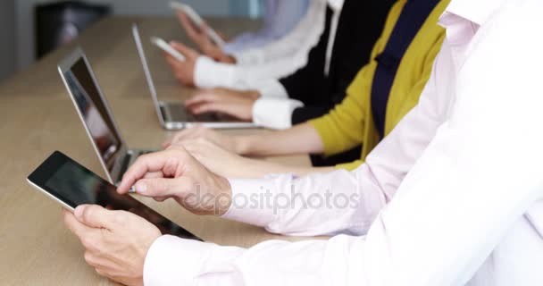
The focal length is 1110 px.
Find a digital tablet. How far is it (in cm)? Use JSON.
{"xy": [93, 192], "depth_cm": 139.8}
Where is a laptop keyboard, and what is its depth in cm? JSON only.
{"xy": [187, 115], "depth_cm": 211.0}
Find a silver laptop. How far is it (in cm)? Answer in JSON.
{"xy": [97, 116], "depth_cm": 168.1}
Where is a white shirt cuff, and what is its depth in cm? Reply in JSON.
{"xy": [251, 202], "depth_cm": 151.5}
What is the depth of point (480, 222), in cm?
121.8
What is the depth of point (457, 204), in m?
1.219
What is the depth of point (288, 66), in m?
2.598
